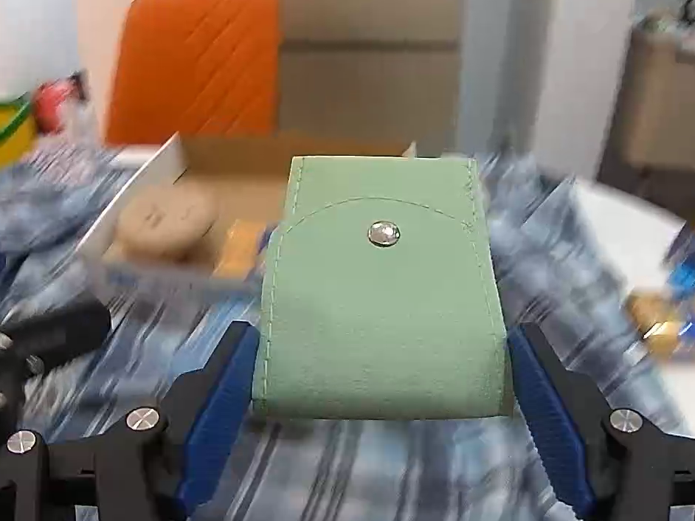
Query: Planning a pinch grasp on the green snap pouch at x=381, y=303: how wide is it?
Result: 69 mm or so.
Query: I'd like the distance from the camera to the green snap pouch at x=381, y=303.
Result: 125 mm from the camera.
